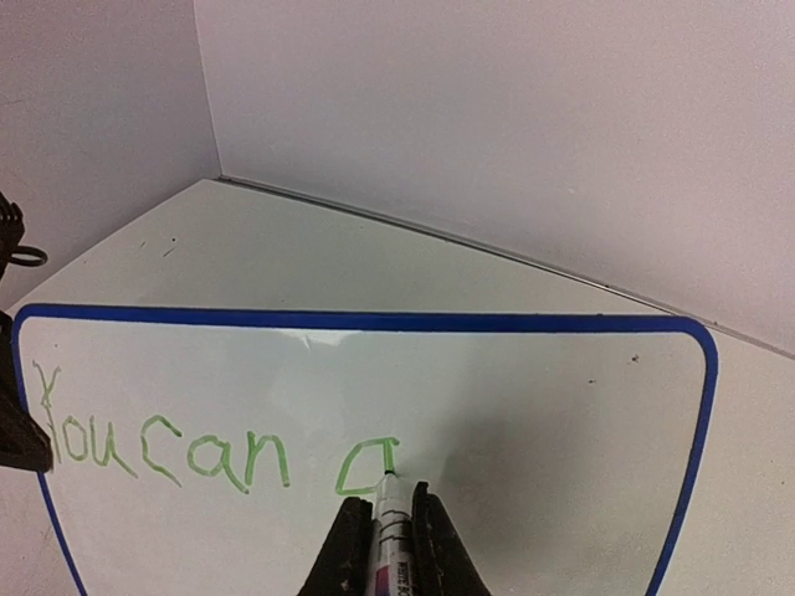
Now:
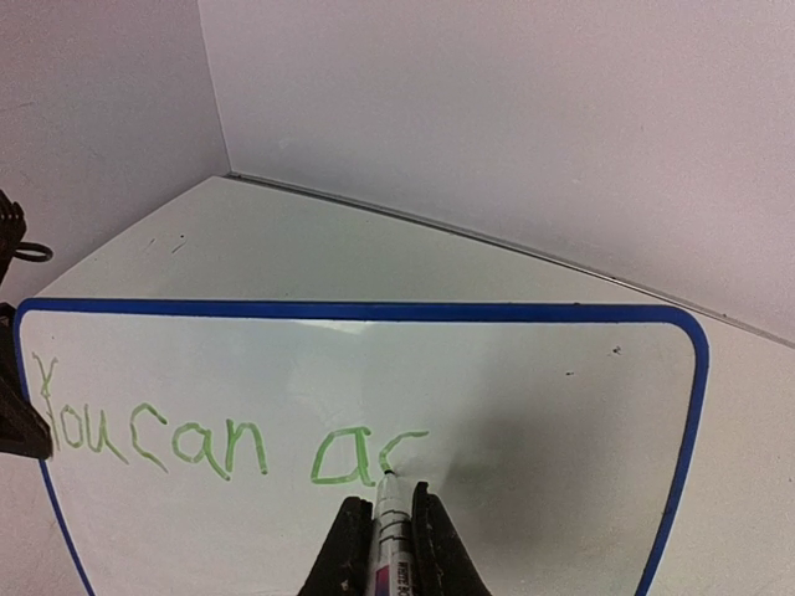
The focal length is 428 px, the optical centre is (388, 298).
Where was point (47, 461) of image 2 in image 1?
[47, 474]
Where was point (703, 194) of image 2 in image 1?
[696, 204]
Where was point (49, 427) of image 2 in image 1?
[49, 439]
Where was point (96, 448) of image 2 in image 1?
[102, 462]
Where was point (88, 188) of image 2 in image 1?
[79, 189]
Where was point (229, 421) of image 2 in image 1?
[248, 433]
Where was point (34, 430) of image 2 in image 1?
[33, 441]
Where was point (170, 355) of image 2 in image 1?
[186, 366]
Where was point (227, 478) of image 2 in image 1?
[246, 491]
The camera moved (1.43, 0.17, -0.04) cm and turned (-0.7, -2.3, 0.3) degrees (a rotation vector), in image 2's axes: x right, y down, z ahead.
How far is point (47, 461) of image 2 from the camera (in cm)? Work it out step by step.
Match in image 1: (47, 474)
Lens distortion: too large to triangulate
Estimated depth ≈ 16.4 cm
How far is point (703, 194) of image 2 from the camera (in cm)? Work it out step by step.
Match in image 1: (696, 204)
Lens distortion: too large to triangulate
Estimated depth ≈ 35.6 cm
